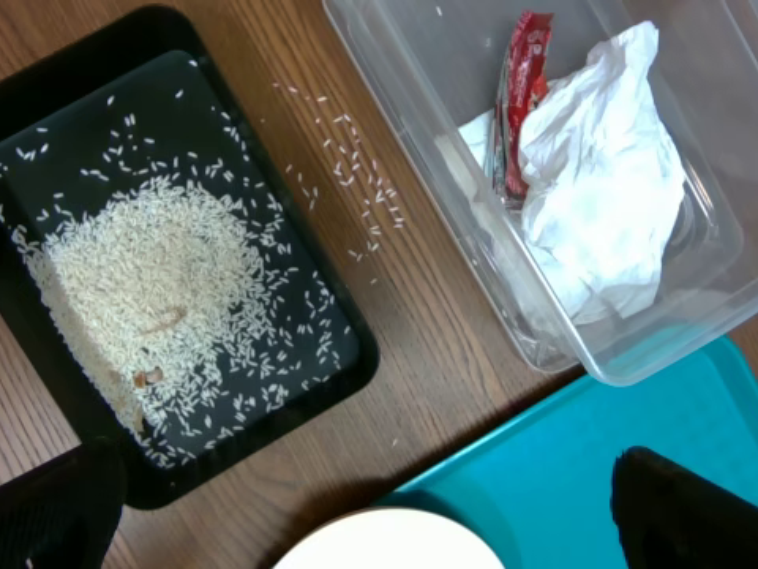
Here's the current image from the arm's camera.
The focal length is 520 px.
**Question:** How far back from the lens is the black tray near (30, 101)? Tell me briefly.
**Answer:** It's roughly 32.9 centimeters from the lens.

**Question:** For a two-finger grasp, how wide is the black tray near (30, 101)? Tell me briefly.
**Answer:** 19.6 centimeters

**Question:** wondering how long the black tray near (30, 101) is
Tell me briefly.
**Answer:** 28.8 centimeters.

